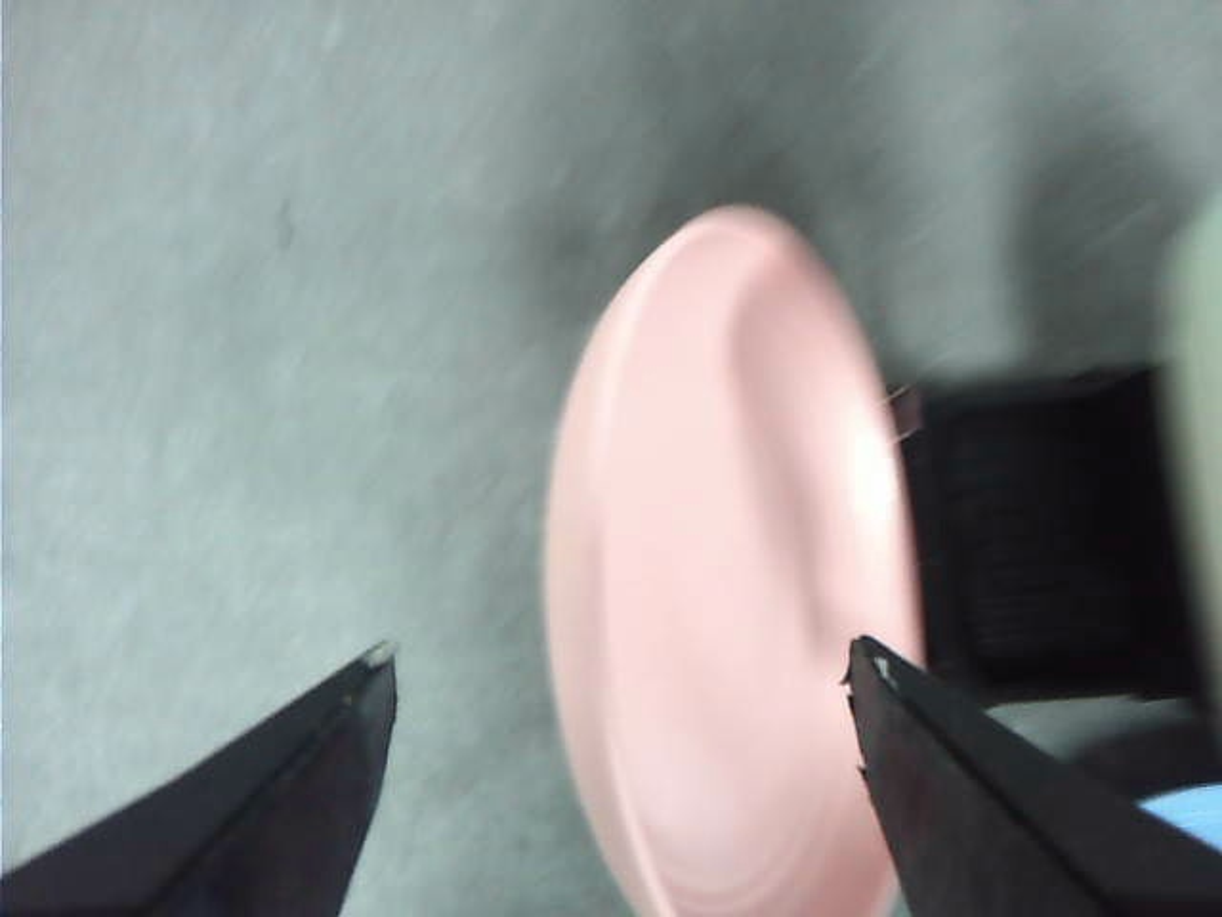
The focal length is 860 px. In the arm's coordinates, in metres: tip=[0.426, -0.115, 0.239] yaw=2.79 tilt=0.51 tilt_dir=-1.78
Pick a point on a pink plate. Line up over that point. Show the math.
Pink plate: at (737, 575)
Going straight down, the gripper lands at: (662, 633)
Gap right in the picture: about 0.022 m
Gap up in the picture: about 0.015 m
Picture right, in the arm's axes = (cos(yaw), sin(yaw)) = (cos(2.79), sin(2.79)) = (-0.939, 0.344)
Picture up, in the arm's axes = (-sin(yaw), cos(yaw)) = (-0.344, -0.939)
Move = gap right * picture right + gap up * picture up = 0.022 * (-0.939, 0.344) + 0.015 * (-0.344, -0.939) = (-0.026, -0.007) m
Goal = tip + move = (0.426, -0.115) + (-0.026, -0.007) = (0.400, -0.122) m
Length of the move = sqrt((-0.026)^2 + (-0.007)^2) = 0.027 m
Lined up before the move (within 0.02 m)? 0.027 >= 0.02, so no
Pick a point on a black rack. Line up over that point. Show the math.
Black rack: at (1033, 524)
Going straight down, the gripper lands at: (662, 633)
Gap right in the picture: about 0.132 m
Gap up in the picture: about 0.033 m
Picture right, in the arm's axes = (cos(yaw), sin(yaw)) = (cos(2.79), sin(2.79)) = (-0.939, 0.344)
Picture up, in the arm's axes = (-sin(yaw), cos(yaw)) = (-0.344, -0.939)
Move = gap right * picture right + gap up * picture up = 0.132 * (-0.939, 0.344) + 0.033 * (-0.344, -0.939) = (-0.135, 0.014) m
Goal = tip + move = (0.426, -0.115) + (-0.135, 0.014) = (0.291, -0.101) m
Length of the move = sqrt((-0.135)^2 + 0.014^2) = 0.136 m
Lined up before the move (within 0.02 m)? 0.136 >= 0.02, so no
